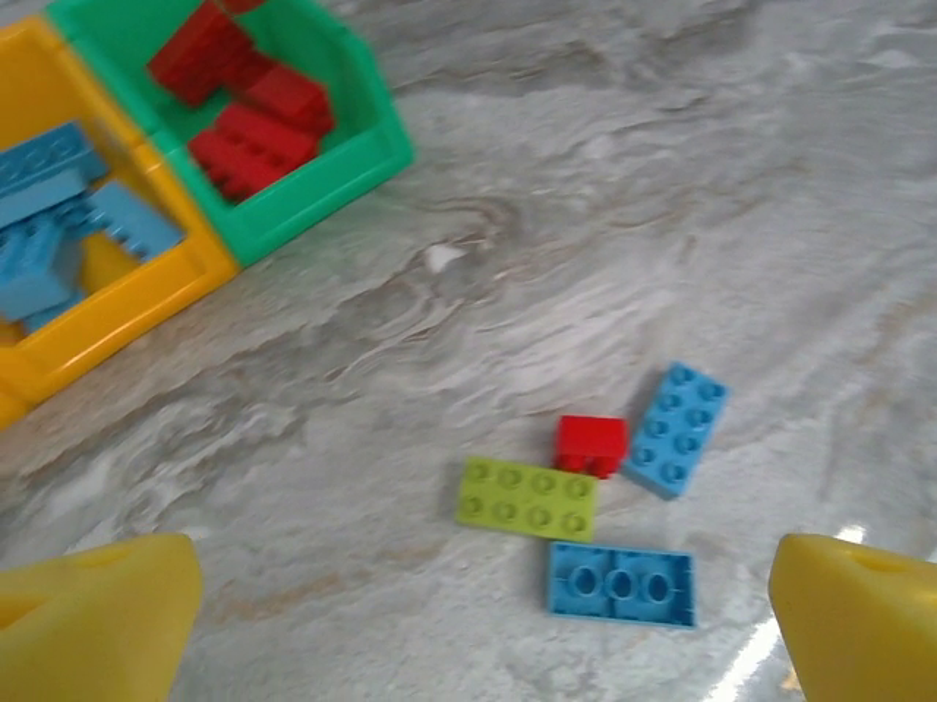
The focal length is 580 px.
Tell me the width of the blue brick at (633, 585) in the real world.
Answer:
roughly 1.2 in
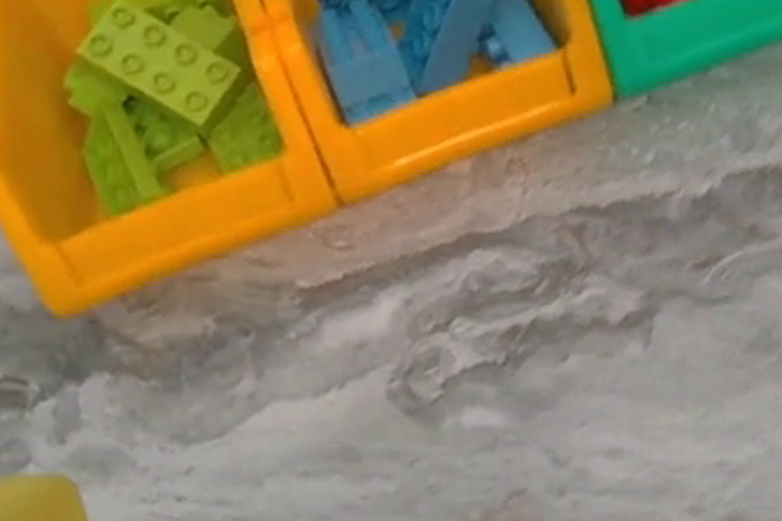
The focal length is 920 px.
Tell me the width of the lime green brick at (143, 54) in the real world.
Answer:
roughly 1.3 in
